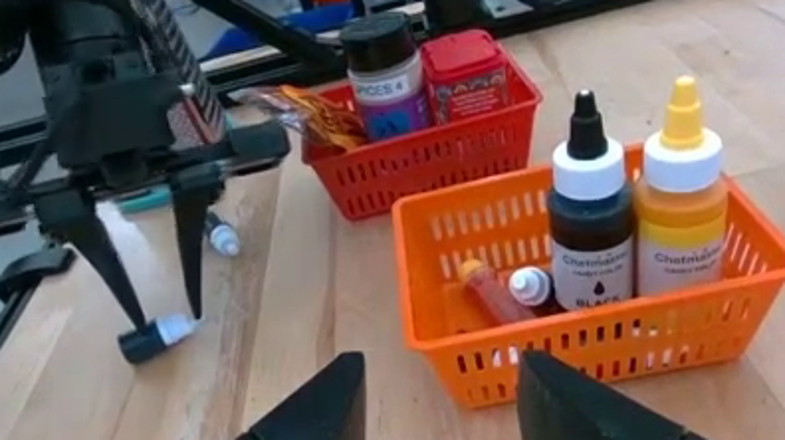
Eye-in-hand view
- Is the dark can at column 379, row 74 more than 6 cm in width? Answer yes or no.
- no
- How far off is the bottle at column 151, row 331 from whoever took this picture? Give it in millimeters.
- About 366 mm from the camera.
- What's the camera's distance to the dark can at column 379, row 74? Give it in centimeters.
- Roughly 39.4 cm.
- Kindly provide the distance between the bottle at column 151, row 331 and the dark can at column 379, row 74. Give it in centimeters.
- They're about 20.5 cm apart.
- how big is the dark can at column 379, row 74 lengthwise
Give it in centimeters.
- It comes to about 7.8 cm.
